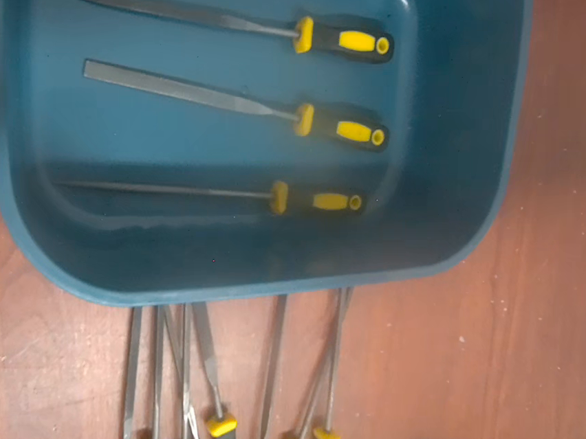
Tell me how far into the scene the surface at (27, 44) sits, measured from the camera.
184 mm
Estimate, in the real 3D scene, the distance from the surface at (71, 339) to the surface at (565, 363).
423 mm
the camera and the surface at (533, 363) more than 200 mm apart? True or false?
True
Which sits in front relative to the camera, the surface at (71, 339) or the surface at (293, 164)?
The surface at (71, 339)
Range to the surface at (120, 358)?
242 mm
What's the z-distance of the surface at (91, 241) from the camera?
203 mm
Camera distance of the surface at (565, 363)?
466 mm
